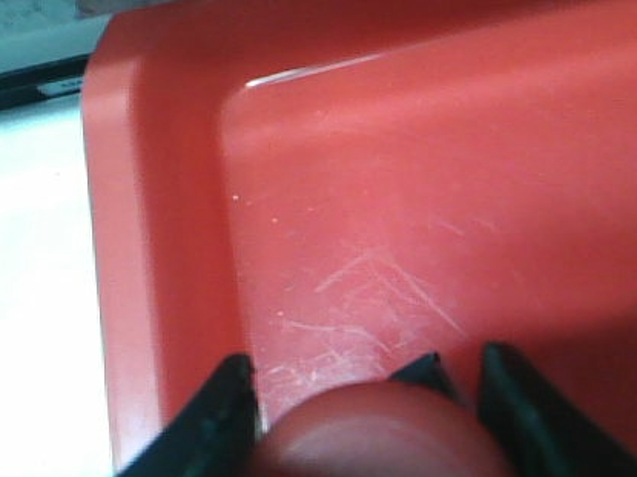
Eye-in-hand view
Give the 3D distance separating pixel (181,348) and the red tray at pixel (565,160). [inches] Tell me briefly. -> My estimate is 4.1in.
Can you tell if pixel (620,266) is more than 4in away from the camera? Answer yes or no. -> Yes
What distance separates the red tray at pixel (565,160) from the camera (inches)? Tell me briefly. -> The red tray at pixel (565,160) sits about 7.3in away.
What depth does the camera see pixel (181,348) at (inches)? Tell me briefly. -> Roughly 6.8in from the viewpoint.
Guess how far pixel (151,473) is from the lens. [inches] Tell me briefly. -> Looks like 3.3in.
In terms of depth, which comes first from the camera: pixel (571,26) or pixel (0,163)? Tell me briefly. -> Pixel (571,26), I think.
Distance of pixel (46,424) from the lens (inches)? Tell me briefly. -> Pixel (46,424) sits about 8.0in away.
